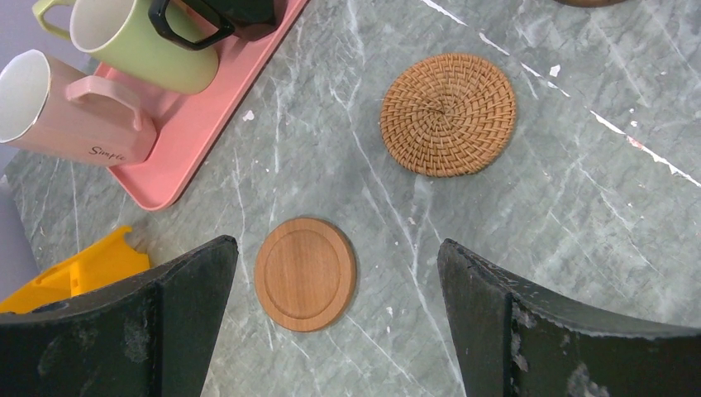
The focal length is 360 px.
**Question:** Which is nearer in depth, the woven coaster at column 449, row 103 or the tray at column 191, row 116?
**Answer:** woven coaster

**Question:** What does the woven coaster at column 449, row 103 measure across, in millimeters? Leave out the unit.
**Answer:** 98

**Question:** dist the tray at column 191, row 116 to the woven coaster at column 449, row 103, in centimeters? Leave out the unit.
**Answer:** 26.2

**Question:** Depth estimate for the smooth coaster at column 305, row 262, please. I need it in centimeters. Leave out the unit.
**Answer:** 28.5

